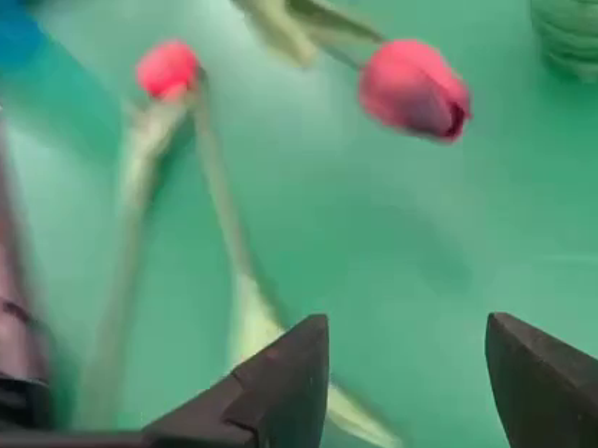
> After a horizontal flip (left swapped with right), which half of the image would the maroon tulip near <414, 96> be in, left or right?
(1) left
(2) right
(1) left
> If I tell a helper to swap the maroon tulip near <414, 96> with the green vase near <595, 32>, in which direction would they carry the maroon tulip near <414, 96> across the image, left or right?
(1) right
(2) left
(1) right
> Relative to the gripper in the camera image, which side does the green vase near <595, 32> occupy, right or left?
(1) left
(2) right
(2) right
